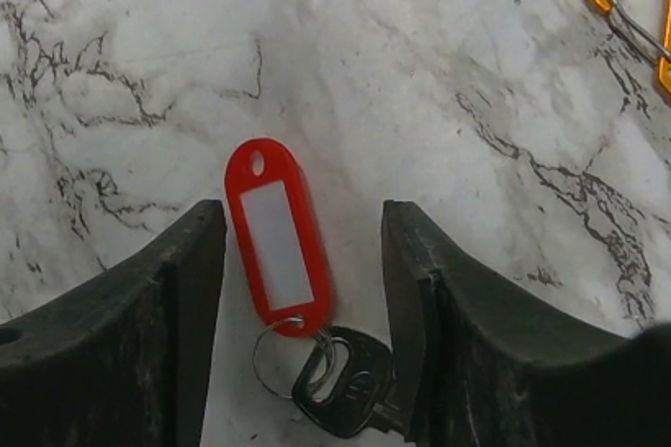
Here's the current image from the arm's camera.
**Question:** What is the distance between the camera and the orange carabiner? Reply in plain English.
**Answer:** 0.148 m.

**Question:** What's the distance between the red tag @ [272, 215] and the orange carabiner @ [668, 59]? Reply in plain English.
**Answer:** Roughly 0.100 m.

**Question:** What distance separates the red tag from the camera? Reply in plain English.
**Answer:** Looks like 0.157 m.

